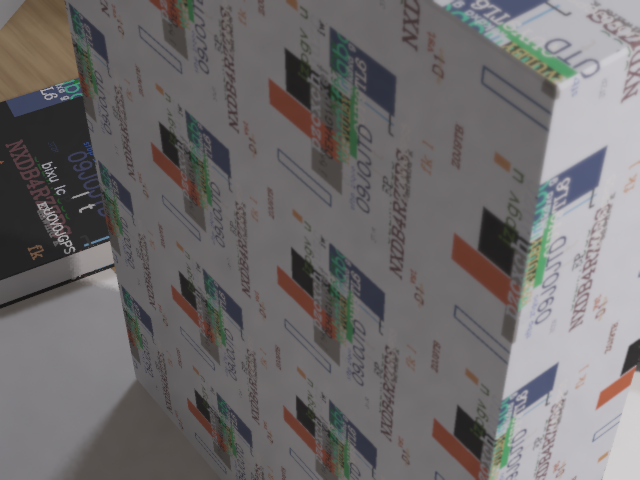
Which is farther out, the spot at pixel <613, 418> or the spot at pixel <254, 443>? The spot at pixel <254, 443>
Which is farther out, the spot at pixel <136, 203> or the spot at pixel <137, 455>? The spot at pixel <137, 455>
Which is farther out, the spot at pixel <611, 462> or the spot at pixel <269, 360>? The spot at pixel <611, 462>
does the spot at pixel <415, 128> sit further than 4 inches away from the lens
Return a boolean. True
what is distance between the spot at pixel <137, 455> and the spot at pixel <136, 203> 5.1 inches
